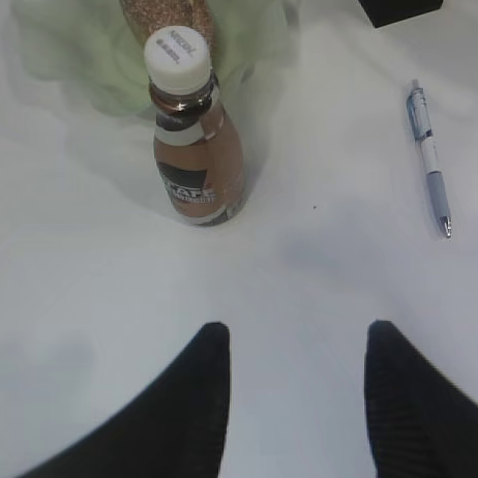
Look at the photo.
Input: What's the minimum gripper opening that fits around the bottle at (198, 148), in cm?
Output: Side to side, the width of the bottle at (198, 148) is about 4.4 cm.
